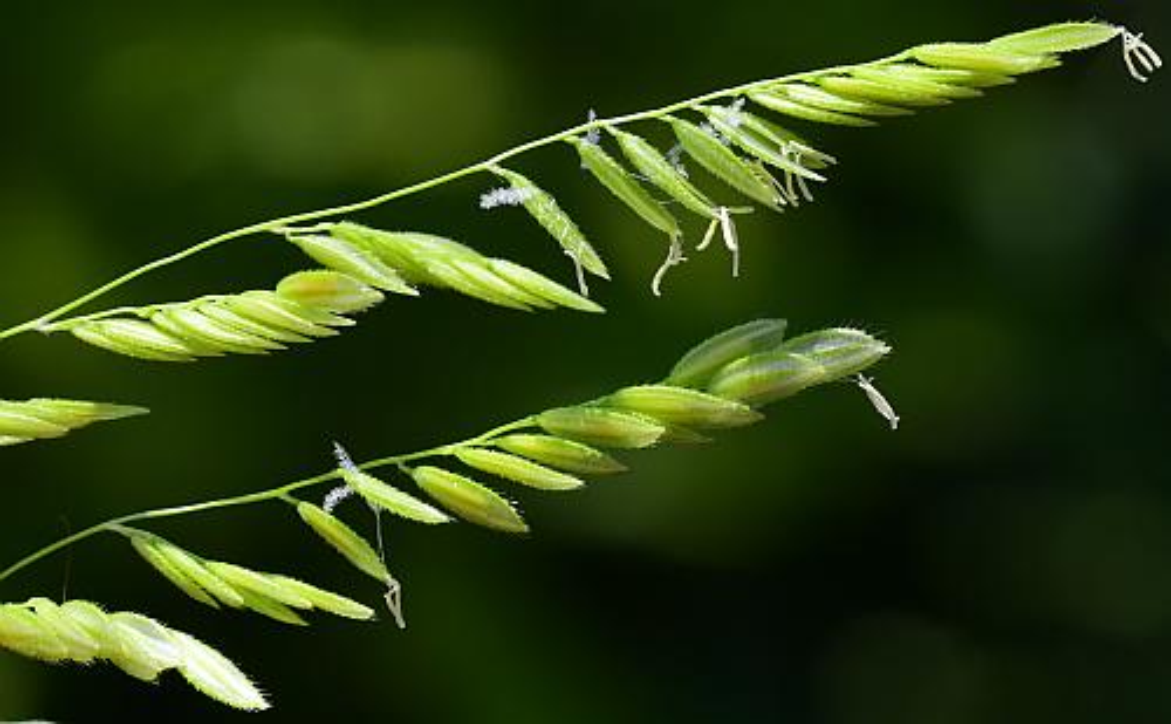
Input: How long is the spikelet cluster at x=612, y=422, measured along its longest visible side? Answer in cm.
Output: 1.3 centimetres
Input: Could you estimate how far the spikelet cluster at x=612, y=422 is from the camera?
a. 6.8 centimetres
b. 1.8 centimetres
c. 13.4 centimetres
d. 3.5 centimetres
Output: a.
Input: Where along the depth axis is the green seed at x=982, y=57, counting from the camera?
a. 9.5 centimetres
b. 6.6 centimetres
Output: b.
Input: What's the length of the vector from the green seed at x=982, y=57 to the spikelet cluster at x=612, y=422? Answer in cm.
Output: 1.2 centimetres
